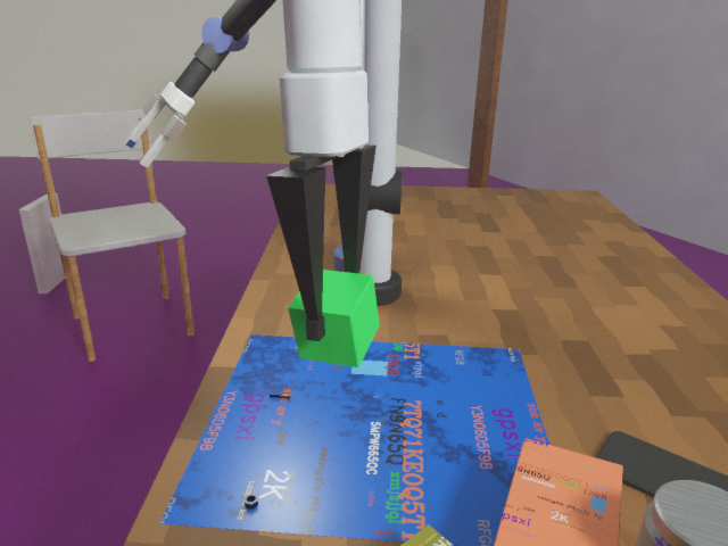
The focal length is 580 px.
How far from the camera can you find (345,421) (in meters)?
0.694

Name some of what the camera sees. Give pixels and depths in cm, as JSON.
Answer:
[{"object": "block", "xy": [340, 320], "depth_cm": 38.6}]

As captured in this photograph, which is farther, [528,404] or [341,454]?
[528,404]

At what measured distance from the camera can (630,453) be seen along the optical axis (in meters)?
0.642

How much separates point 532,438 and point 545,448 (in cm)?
11.7

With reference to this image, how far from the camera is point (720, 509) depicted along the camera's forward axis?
0.417 m

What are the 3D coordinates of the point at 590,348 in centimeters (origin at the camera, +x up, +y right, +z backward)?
(-11.1, 33.4, -85.6)

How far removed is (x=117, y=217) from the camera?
7.628 ft

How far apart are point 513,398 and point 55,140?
2.128 metres

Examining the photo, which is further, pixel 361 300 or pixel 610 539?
pixel 610 539

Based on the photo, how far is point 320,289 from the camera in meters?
0.375

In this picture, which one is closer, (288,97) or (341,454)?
(288,97)

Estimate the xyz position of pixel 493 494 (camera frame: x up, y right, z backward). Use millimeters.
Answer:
(-226, 132, -594)

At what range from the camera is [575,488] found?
0.514m

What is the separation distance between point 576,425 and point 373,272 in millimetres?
398

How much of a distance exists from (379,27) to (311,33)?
0.473 meters

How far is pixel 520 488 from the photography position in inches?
20.18

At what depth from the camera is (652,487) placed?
59.6cm
